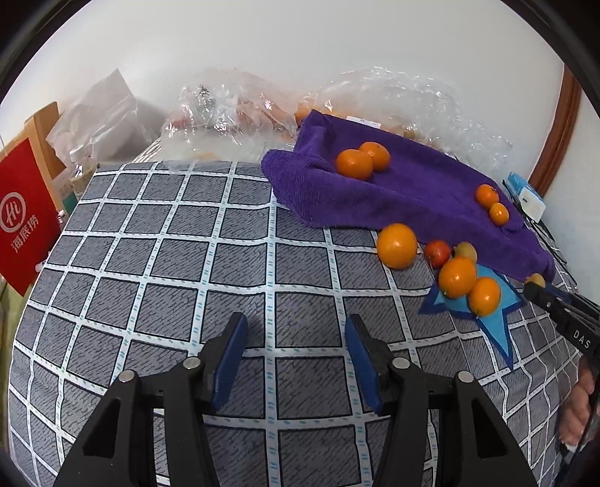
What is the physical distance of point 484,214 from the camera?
9.83 inches

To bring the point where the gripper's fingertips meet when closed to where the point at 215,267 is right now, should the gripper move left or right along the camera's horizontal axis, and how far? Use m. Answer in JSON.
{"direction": "left", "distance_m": 0.052}

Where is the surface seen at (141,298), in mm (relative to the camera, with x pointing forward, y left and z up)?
(119, 96, -24)

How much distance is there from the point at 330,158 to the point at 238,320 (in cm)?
21.4

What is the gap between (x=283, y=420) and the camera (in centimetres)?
8.8

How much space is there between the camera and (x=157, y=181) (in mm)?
182

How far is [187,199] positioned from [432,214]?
20.6 cm

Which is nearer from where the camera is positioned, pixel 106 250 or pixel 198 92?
pixel 106 250

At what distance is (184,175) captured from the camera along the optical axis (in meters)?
0.192

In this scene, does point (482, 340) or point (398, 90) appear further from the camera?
point (398, 90)

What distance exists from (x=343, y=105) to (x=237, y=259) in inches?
13.23

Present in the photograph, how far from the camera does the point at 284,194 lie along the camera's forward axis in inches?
6.50

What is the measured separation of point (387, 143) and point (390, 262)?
0.786 feet

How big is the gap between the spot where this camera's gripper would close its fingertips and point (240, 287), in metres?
0.038

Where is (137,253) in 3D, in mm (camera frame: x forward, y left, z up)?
(138, 114, 4)

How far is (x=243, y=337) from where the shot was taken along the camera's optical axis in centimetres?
10.5

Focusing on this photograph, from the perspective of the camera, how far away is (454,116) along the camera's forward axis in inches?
12.61

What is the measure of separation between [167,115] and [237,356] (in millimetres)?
543

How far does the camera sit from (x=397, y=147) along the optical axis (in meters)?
0.298

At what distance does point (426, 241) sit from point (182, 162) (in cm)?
24.5

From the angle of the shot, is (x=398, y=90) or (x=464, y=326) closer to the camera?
(x=464, y=326)

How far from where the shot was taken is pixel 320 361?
11.2 centimetres

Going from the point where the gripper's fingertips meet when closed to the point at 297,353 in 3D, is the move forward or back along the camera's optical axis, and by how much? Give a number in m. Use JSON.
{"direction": "back", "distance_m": 0.018}

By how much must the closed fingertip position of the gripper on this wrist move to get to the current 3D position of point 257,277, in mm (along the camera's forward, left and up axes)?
(10, 24, 24)

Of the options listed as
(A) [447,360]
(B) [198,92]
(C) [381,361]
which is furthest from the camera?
(B) [198,92]

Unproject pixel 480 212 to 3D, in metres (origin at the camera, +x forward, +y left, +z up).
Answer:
(0.248, -0.264, 0.067)

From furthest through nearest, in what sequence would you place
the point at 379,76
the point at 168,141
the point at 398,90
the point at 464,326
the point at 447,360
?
the point at 398,90 > the point at 379,76 > the point at 168,141 > the point at 464,326 > the point at 447,360
